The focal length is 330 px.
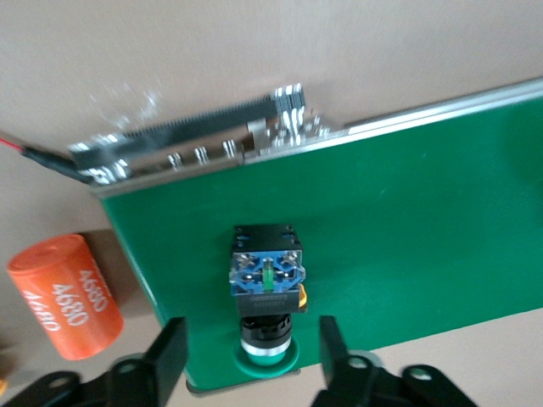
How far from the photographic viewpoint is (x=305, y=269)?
0.193 m

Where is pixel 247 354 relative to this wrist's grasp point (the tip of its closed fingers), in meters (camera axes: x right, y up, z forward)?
(-0.006, -0.027, 0.033)

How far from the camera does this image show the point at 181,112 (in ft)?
0.710

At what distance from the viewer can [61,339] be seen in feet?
0.756

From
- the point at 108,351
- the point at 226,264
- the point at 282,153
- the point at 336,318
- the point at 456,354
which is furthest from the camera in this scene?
the point at 456,354

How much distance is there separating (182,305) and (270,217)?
0.078 m

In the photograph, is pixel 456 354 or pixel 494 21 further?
pixel 456 354

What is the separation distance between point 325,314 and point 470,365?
255mm

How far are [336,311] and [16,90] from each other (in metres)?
0.241

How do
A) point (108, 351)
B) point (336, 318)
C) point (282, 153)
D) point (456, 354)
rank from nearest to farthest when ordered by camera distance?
point (282, 153) < point (336, 318) < point (108, 351) < point (456, 354)

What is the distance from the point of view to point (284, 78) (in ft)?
0.705

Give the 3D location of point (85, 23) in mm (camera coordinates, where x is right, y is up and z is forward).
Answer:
(-110, 107, 190)

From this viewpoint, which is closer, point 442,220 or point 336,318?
point 442,220

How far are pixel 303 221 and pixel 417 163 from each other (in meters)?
0.068

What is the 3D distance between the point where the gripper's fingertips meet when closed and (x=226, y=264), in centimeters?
4.1

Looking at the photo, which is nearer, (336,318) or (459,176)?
(459,176)

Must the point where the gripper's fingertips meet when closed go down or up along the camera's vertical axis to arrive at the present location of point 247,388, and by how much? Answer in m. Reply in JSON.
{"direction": "down", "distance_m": 0.122}

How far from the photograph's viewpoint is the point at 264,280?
6.37 inches

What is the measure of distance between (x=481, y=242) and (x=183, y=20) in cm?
22.3

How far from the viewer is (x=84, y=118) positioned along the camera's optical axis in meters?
0.211

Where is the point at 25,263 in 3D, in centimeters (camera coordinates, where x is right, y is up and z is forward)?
(-16.4, -3.7, 21.5)

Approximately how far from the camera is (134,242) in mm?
179

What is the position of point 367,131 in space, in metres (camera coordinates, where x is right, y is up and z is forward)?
(0.047, 0.038, 0.166)

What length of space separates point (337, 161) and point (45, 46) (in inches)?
7.24

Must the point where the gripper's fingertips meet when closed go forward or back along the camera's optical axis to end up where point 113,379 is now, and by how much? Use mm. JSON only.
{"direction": "back", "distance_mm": 59}

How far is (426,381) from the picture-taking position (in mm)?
99

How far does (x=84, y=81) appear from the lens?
203 millimetres
